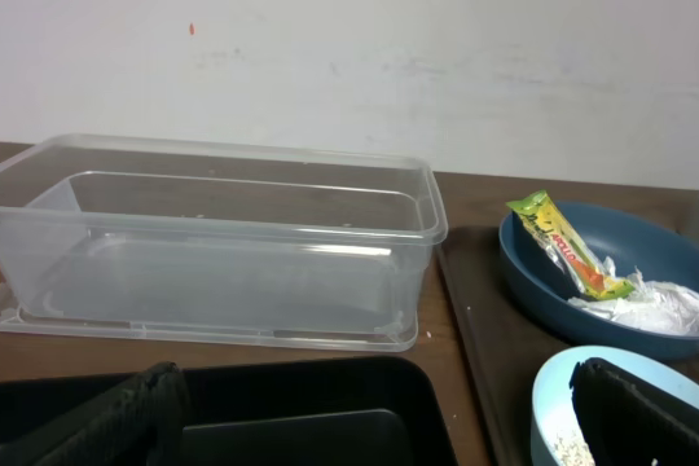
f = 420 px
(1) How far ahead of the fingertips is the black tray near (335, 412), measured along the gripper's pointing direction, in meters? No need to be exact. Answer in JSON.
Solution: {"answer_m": 0.12}
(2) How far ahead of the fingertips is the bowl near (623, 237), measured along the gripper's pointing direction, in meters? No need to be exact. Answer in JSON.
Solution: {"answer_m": 0.31}
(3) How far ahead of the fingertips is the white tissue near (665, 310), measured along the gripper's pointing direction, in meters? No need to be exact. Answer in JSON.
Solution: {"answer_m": 0.20}
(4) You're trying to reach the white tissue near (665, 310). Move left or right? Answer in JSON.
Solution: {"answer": "right"}
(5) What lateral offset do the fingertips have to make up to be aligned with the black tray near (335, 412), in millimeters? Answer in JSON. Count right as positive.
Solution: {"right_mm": -26}
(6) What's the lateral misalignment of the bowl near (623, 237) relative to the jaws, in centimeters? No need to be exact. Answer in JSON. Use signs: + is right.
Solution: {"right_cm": 25}
